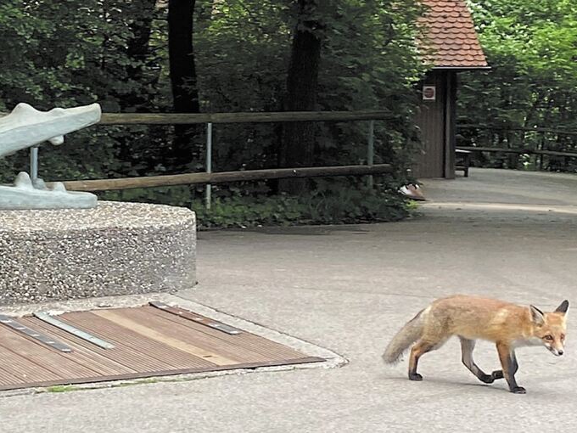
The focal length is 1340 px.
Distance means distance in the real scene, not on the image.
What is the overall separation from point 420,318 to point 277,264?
487 cm

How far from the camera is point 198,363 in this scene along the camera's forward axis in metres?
7.04

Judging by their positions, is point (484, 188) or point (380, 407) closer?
point (380, 407)

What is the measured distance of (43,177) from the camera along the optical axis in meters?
15.9

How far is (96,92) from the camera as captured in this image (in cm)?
1852

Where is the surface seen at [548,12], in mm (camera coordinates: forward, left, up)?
(38435, -7483, 5872)

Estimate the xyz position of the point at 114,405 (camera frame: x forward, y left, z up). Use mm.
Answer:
(6153, 799, -870)

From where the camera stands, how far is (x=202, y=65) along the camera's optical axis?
1859cm

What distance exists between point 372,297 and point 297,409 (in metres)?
3.45

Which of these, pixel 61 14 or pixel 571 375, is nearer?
pixel 571 375

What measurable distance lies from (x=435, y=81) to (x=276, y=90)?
43.7 feet

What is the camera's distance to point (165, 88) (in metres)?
19.8

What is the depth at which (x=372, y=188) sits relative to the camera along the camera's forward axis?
702 inches

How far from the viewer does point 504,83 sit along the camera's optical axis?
36.3m

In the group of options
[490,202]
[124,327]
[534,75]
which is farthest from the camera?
[534,75]

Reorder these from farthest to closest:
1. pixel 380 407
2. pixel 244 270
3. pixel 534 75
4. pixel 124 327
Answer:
pixel 534 75
pixel 244 270
pixel 124 327
pixel 380 407

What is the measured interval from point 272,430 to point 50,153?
36.3ft

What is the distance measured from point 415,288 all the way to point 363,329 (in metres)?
1.95

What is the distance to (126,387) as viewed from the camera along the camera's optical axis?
6516mm

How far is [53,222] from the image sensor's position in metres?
9.17

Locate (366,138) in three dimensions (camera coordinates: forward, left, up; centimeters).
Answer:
(1794, -104, 104)

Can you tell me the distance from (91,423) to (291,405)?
96 cm

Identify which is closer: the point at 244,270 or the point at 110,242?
the point at 110,242
